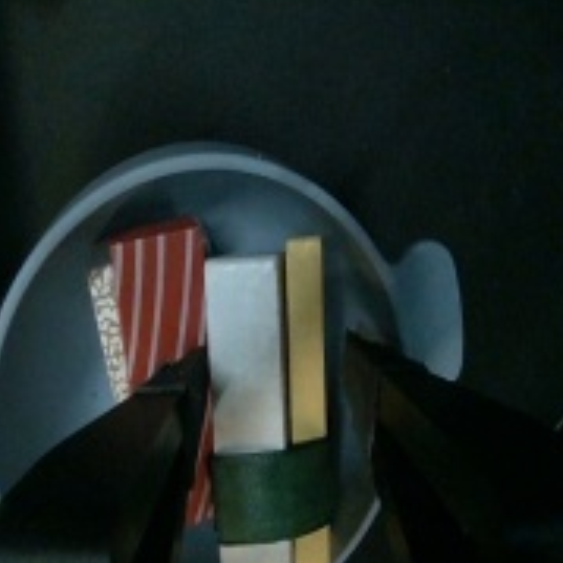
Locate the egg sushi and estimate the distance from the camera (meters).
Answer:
(265, 341), 0.138 meters

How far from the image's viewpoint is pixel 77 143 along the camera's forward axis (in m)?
0.158

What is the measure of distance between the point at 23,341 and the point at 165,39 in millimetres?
82

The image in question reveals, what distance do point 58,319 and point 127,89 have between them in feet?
0.193

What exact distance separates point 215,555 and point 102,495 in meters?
0.117

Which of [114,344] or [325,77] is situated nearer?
[114,344]

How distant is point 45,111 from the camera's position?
153 mm

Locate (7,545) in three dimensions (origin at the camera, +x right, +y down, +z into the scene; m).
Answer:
(-0.039, 0.029, 0.067)

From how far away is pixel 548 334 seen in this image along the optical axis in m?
0.231

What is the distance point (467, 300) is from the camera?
215mm

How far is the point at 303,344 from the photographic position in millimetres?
140

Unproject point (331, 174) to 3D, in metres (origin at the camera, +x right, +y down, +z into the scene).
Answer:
(0.018, -0.029, 0.183)

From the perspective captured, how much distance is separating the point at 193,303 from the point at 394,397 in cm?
6.1

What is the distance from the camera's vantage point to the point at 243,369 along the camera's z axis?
13.9 centimetres

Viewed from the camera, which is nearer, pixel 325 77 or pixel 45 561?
pixel 45 561

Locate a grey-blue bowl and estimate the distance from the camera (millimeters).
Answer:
[67, 253], 128 millimeters

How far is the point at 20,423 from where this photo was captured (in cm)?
14.0

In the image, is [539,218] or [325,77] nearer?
[325,77]

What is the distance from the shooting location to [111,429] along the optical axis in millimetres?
92
